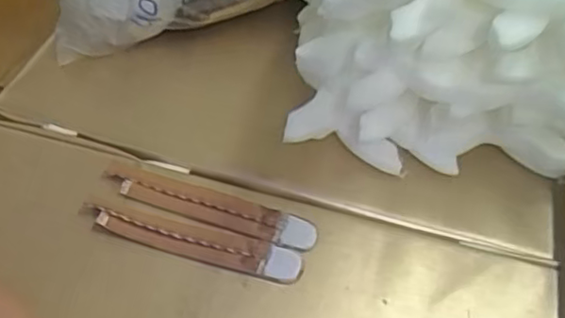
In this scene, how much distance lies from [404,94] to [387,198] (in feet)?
0.257

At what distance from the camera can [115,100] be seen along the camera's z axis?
524mm

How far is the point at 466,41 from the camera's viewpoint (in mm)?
434

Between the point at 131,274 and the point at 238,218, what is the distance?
0.262 feet

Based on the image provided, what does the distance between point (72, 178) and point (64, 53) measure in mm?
139

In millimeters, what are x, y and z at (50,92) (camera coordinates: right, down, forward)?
(-188, -54, 515)

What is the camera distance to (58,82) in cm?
52.3

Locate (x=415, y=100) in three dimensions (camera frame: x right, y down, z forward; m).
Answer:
(0.093, -0.041, 0.456)

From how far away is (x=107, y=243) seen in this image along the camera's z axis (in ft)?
1.406

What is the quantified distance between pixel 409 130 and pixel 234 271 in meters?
0.166

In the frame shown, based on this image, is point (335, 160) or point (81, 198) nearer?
point (81, 198)

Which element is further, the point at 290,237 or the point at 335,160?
the point at 335,160

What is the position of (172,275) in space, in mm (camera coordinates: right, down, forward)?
(-72, 76, 420)

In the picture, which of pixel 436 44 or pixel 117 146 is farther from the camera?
pixel 117 146

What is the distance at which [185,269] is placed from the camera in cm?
42.1

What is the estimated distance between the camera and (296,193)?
47.7cm

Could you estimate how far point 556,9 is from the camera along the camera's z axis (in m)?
0.402

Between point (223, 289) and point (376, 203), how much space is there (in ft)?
0.436

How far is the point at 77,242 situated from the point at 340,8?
0.238 metres

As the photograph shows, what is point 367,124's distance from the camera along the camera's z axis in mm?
470

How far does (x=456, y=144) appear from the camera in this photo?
481mm
